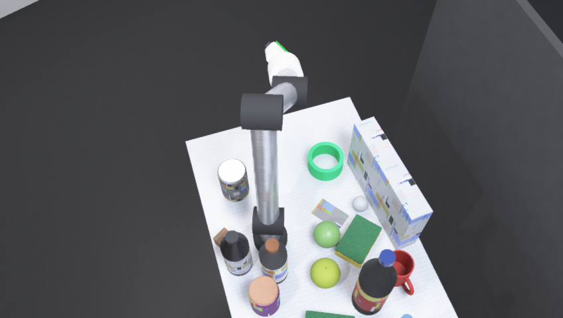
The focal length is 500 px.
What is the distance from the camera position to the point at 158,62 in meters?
2.799

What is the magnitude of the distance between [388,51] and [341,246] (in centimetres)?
182.7

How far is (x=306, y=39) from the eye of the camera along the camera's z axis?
286.6 cm

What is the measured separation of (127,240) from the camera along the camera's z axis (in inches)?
89.03

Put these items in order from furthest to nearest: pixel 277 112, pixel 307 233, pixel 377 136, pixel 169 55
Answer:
pixel 169 55 > pixel 307 233 > pixel 377 136 > pixel 277 112

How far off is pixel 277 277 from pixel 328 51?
6.167 ft

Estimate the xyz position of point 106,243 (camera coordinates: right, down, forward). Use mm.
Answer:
(-786, 380, 2257)

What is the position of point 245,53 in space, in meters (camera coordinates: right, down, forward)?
(-0.203, -0.595, 2.821)

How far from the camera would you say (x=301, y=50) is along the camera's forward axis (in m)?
2.823

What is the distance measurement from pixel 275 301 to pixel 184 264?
1.166 meters

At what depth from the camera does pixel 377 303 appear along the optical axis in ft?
3.571

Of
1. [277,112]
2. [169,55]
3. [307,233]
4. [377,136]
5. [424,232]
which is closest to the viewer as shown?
[277,112]

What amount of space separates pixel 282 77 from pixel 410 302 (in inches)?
24.48

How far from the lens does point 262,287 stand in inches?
43.92

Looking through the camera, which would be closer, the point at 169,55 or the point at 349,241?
the point at 349,241

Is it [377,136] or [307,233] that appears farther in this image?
[307,233]

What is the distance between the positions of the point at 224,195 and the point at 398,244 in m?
0.462

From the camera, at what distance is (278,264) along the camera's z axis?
3.655ft

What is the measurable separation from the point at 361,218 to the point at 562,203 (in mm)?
448

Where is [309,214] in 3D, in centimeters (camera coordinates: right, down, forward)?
(7.2, 14.6, 132.0)

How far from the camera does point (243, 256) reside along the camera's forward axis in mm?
1139

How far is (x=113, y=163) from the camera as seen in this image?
8.105 feet
